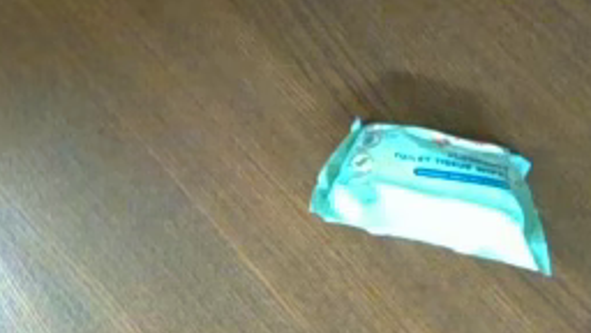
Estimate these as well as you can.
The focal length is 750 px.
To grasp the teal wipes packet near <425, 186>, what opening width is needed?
2.3 inches.
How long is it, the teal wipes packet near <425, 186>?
4.4 inches.
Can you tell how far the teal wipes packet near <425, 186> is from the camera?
15.3 inches.
